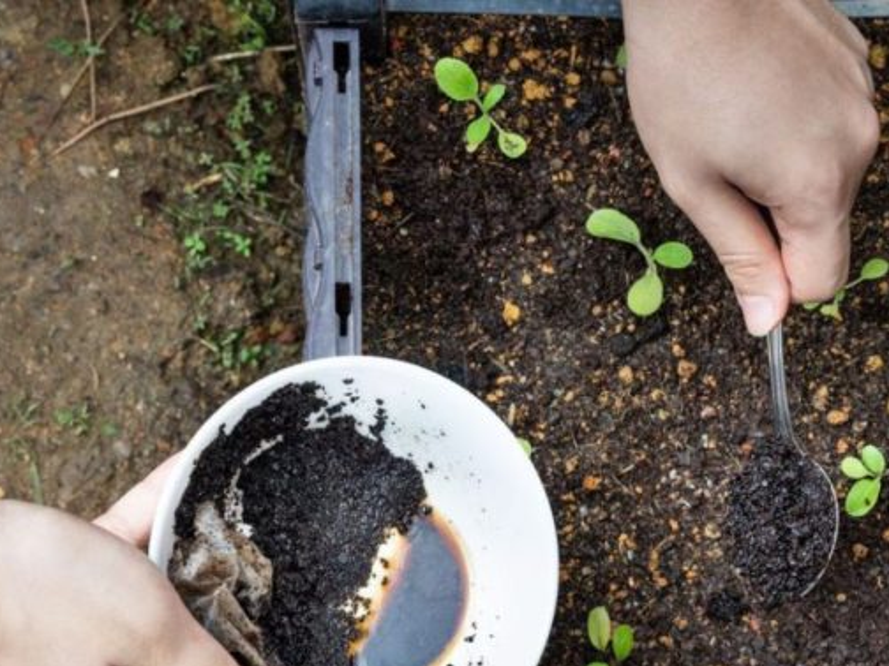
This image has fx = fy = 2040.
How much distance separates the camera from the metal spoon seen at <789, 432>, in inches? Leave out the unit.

29.2

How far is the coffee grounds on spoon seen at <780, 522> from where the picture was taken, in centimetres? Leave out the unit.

73.6

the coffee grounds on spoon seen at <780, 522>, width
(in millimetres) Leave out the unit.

39

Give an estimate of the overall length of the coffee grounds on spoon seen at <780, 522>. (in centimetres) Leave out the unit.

5.9

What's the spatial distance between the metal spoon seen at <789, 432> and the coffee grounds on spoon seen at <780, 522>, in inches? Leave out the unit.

1.3

